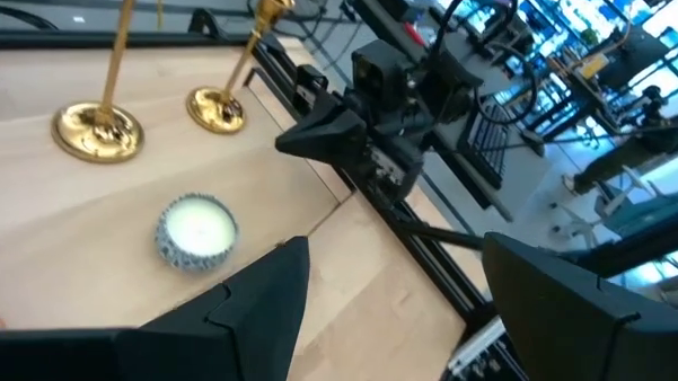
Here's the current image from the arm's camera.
sideways offset the candle located at <195, 237> vs gripper
(in inches)
5.5 in to the left
would 8 in of forward travel leave the gripper short of the candle located at <195, 237>
No
In the direction the gripper is pointing, how far off is the gold holder located at <216, 111>? (in inches)
12.2 in
How far to the left or right of where the gripper is pointing is the gold holder located at <216, 111>? (in inches)
6.8 in to the left
